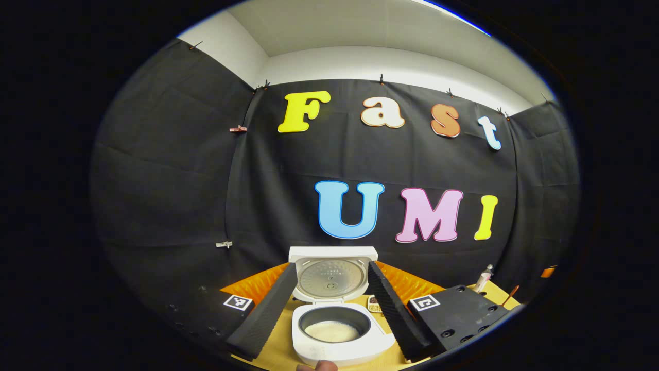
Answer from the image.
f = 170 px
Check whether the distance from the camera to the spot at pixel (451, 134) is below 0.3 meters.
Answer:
no
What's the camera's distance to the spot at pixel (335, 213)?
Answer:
0.78 meters
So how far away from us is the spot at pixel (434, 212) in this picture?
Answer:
0.68 meters
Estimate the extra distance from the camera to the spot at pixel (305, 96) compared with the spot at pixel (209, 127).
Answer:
0.23 meters
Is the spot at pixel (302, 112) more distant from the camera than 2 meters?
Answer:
no
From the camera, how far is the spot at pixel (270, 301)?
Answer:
0.07 meters
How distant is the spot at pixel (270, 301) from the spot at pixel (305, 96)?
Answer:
1.10 meters
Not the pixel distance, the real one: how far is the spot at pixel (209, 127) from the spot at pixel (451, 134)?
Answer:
1.32 meters
